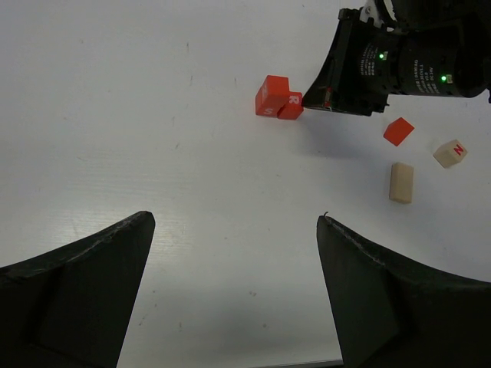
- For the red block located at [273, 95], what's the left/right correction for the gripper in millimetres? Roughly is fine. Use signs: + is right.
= 40
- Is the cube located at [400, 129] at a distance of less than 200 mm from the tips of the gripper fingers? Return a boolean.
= false
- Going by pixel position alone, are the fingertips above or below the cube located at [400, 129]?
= below
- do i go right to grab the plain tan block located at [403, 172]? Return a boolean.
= true
